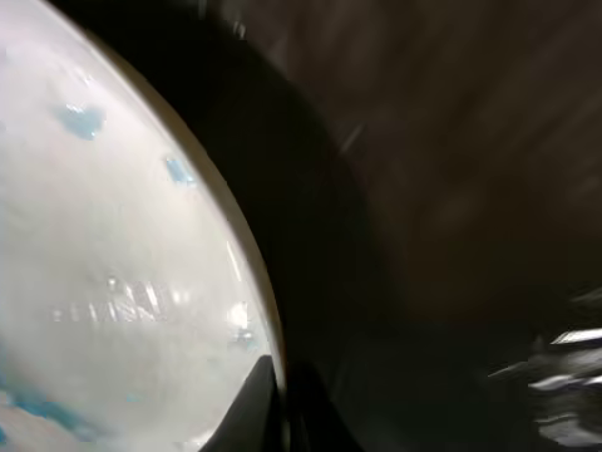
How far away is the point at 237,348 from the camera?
9.5cm

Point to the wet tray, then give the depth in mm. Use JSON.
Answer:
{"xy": [488, 188], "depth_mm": 88}

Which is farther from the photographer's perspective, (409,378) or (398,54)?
(409,378)

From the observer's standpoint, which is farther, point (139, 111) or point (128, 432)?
point (128, 432)

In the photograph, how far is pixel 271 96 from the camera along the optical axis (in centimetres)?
8.8

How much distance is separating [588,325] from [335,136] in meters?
0.071

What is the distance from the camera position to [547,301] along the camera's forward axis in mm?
94

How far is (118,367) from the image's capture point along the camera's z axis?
0.107 metres

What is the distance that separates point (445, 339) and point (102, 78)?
0.098 metres

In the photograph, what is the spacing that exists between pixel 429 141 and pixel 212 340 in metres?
0.067

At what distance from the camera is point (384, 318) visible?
105mm

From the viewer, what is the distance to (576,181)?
3.29 inches

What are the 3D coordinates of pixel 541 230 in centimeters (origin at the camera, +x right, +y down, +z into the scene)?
(5.1, 0.1, 8.9)

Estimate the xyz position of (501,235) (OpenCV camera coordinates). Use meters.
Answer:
(0.044, 0.002, 0.091)

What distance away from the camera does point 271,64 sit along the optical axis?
0.089m

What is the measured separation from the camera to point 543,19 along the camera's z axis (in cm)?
7.5

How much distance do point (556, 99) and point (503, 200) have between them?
21mm
